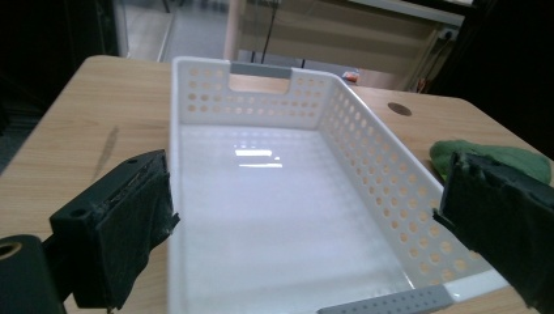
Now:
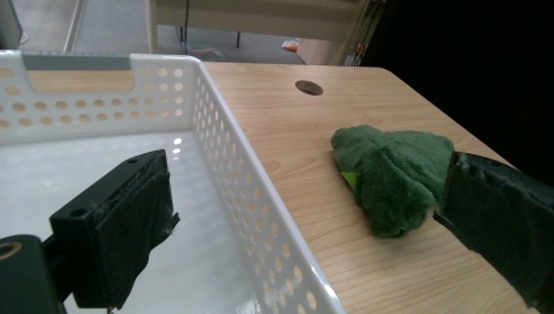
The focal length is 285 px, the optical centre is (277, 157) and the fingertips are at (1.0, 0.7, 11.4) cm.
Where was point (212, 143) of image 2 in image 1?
[347, 139]
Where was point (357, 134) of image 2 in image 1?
[457, 145]
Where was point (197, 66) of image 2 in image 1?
[337, 80]
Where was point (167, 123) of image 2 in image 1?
[301, 122]
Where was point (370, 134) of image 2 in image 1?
[470, 145]
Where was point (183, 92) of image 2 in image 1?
[320, 99]
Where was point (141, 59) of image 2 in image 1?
[299, 72]
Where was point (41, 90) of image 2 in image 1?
[231, 88]
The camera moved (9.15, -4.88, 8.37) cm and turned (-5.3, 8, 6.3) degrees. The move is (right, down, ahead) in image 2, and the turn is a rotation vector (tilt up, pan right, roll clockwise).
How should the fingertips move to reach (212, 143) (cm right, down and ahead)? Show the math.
Match in image 1: (347, 139)
Lens distortion: small
Without the rotation = (347, 139) rotated by (5.3, -8, -6.3) degrees = (303, 108)
Disparity in x = 303 − 212 = 91 px
Pixels from centre = 303 − 277 = 26 px
Depth = (focal length × move right − pixels from centre × move ahead) / disparity = (285 × 9.15 − 26 × 8.37) / 91 = (2607.75 − 217.62) / 91 = 2390.13 / 91 = 26.3 cm
Right of the camera = (x − centre x) × depth / focal length = (212 − 277) × 26.3 / 285 = -6.0 cm
Down from the camera = (y − centre y) × depth / focal length = (143 − 157) × 26.3 / 285 = -1.3 cm
From the fingertips = (right, down, depth) − fingertips = (-6.0, -1.3, 26.3) − (1.0, 0.7, 11.4) = (-7.0, -2.0, 14.9) cm
Would the fingertips close on that exact spot? no
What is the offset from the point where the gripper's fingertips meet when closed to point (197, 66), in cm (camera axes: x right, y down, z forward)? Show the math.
Match in image 1: (337, 80)
Lens distortion: small
Without the rotation = (337, 80) rotated by (5.3, -8, -6.3) degrees = (287, 48)
Disparity in x = 287 − 197 = 90 px
Pixels from centre = 287 − 277 = 10 px
Depth = (focal length × move right − pixels from centre × move ahead) / disparity = (285 × 9.15 − 10 × 8.37) / 90 = (2607.75 − 83.7) / 90 = 2524.05 / 90 = 28.0 cm
Right of the camera = (x − centre x) × depth / focal length = (197 − 277) × 28.0 / 285 = -7.9 cm
Down from the camera = (y − centre y) × depth / focal length = (66 − 157) × 28.0 / 285 = -8.9 cm
From the fingertips = (right, down, depth) − fingertips = (-7.9, -8.9, 28.0) − (1.0, 0.7, 11.4) = (-8.9, -9.6, 16.6) cm
Would the fingertips close on that exact spot? no
